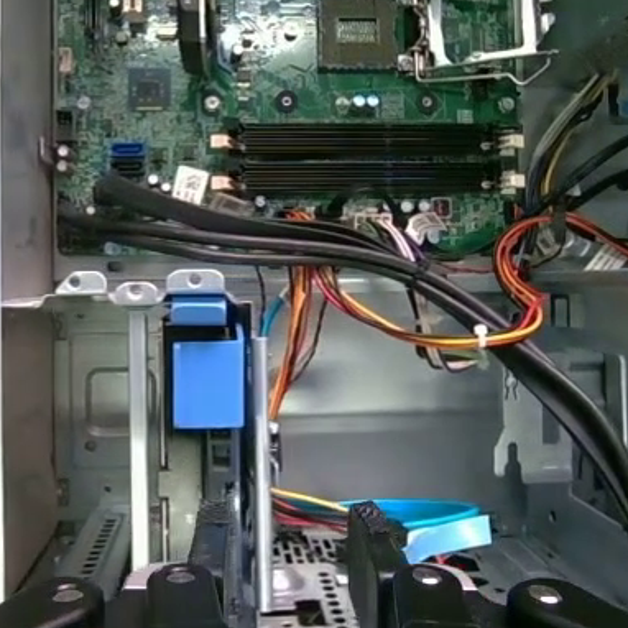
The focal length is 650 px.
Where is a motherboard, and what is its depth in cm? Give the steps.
Location: (263, 23)
Edge pixels: (57, 54), (513, 60)
Apparent span = √((513 - 57)² + (60 - 54)²) = 456 px
Real span ≈ 23.5 cm
Distance = focal length · real span / apparent span = 650 · 23.5 / 456 = 33.5 cm
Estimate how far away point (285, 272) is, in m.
0.291
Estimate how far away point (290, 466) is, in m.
0.351
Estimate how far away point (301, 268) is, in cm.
28.2
